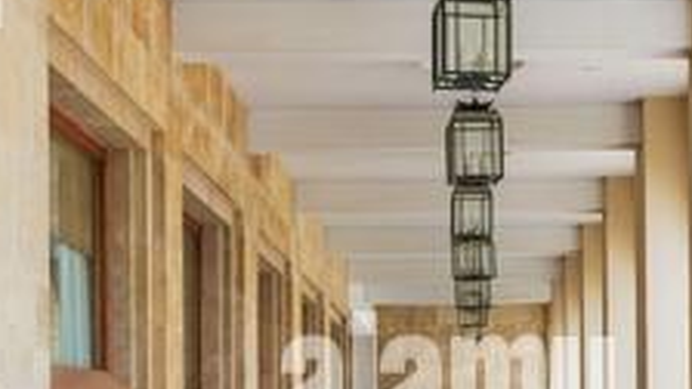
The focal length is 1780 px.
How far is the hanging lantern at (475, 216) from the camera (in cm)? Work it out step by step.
Edge pixels: (472, 185), (472, 240)
Physical size ~ 38.4 cm
Size in the image = 240 - 185 = 55 px
Depth = focal length * physical size / size in the image = 1780 * 38.4 / 55 = 1242.8 cm
